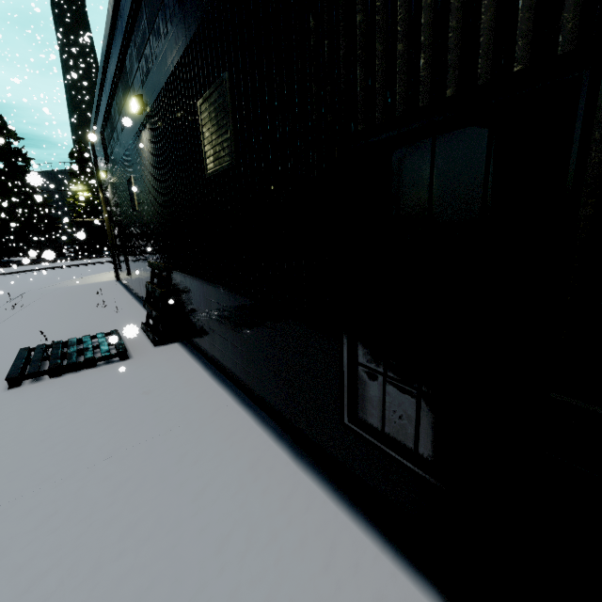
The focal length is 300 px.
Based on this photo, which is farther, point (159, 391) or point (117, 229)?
point (117, 229)

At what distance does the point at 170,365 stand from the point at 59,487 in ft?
9.79

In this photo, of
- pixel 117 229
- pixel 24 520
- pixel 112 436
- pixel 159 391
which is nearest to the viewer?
pixel 24 520

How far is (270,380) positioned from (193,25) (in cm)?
485

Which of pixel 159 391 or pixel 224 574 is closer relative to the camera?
pixel 224 574

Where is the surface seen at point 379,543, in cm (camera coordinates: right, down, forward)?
(66, 202, 251)

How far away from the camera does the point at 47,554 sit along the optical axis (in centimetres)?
256

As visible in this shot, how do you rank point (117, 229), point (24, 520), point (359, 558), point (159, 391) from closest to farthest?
1. point (359, 558)
2. point (24, 520)
3. point (159, 391)
4. point (117, 229)

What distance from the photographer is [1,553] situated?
2578mm

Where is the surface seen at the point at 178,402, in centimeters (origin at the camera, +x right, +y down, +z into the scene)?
(-195, 160, 477)

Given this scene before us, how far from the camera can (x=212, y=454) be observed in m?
3.62

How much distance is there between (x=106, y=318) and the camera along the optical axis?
32.6 feet

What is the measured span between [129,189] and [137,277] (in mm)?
3617

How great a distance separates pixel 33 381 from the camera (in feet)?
18.8

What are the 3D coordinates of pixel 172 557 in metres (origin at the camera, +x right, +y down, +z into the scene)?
(-1.06, 2.12, 2.49)

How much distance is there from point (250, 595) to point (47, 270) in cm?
3614

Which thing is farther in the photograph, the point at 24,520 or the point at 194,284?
the point at 194,284

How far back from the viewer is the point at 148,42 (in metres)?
6.18

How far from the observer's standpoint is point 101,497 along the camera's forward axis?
3.09m

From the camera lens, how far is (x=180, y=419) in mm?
4312

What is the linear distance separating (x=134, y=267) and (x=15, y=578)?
11685 millimetres

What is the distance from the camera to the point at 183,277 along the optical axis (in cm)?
659

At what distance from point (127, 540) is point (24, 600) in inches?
26.6
